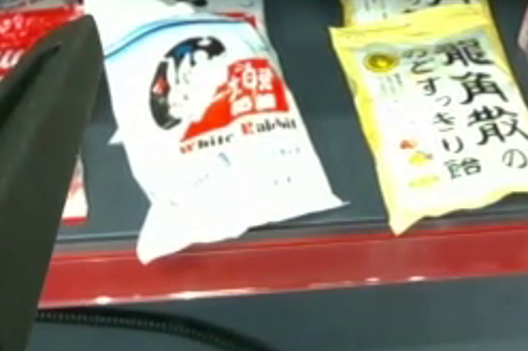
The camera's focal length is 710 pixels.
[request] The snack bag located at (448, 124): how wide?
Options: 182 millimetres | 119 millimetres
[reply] 119 millimetres
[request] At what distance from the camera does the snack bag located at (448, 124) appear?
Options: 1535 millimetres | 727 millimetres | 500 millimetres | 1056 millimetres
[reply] 500 millimetres
